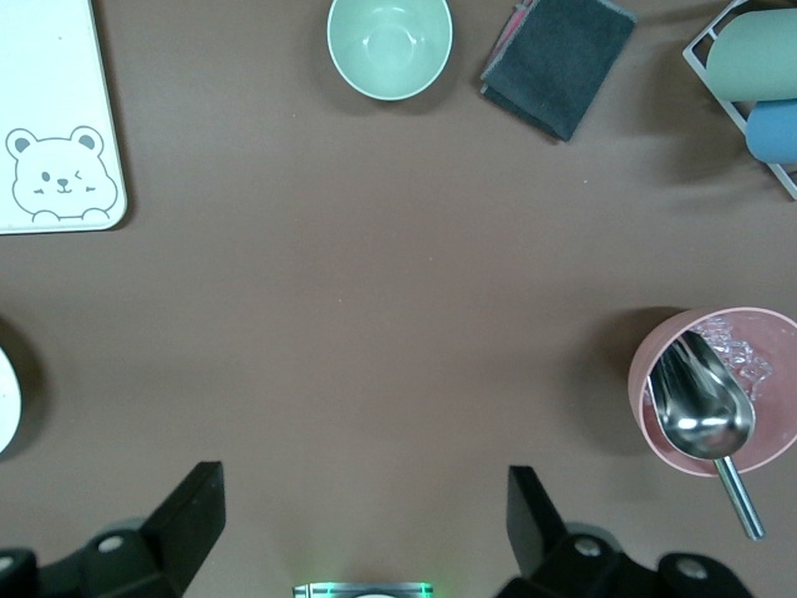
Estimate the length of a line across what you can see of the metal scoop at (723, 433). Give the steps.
Real size ≈ 8.0 cm
Opposite edges: (692, 457), (754, 412)
Size in pixels = √((754 - 692)² + (457 - 412)²) = 77 px
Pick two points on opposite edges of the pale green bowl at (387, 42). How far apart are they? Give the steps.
Real size ≈ 12.0 cm
Opposite edges: (329, 50), (450, 50)
Size in pixels = 450 - 329 = 121 px
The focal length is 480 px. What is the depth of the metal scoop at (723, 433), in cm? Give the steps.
Distance = focal length × real size / size in pixels = 480 × 8.0 / 77 = 49.9 cm
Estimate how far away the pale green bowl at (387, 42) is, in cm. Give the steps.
Distance = focal length × real size / size in pixels = 480 × 12.0 / 121 = 47.6 cm
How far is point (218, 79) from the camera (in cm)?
51.2
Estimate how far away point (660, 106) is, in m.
0.526
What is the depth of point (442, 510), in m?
0.642
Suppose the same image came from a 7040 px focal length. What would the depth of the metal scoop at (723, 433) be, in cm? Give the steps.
Distance = focal length × real size / size in pixels = 7040 × 8.0 / 77 = 731.4 cm
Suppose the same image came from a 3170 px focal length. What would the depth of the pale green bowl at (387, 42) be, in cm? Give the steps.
Distance = focal length × real size / size in pixels = 3170 × 12.0 / 121 = 314.4 cm
